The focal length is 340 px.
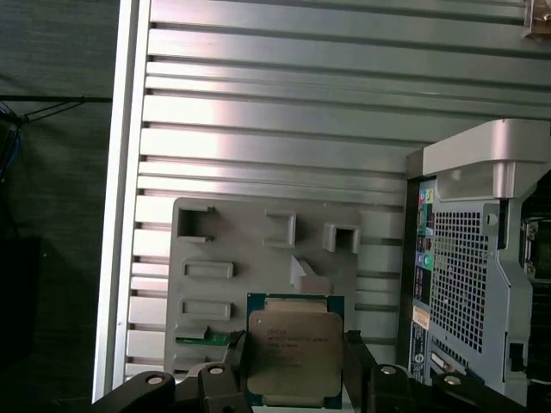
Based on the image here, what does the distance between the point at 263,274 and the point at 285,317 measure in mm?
243

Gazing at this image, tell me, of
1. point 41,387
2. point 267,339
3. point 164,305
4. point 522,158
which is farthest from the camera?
point 41,387

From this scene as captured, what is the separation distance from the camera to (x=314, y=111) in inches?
16.02

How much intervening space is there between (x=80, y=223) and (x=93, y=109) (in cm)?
41.8

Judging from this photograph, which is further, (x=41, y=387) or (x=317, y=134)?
(x=41, y=387)

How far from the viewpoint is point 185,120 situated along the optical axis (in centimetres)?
40.5

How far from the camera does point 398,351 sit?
0.39 m

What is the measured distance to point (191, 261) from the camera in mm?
384

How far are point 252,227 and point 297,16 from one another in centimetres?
25.8

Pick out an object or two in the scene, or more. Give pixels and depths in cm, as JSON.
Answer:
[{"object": "grey fixture", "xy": [250, 250], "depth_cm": 39.7}, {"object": "cpu", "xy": [295, 344], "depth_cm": 15.4}]

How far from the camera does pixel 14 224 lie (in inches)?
47.66

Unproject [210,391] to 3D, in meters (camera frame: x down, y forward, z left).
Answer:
(0.050, 0.094, 0.017)

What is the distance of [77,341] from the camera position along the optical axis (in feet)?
3.98

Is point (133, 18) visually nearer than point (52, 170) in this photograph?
Yes

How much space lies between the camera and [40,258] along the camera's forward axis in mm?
1218

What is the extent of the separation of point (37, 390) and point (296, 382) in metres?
1.48

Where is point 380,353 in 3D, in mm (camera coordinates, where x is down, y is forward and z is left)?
(171, 405, -127)

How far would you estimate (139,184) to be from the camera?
0.40m
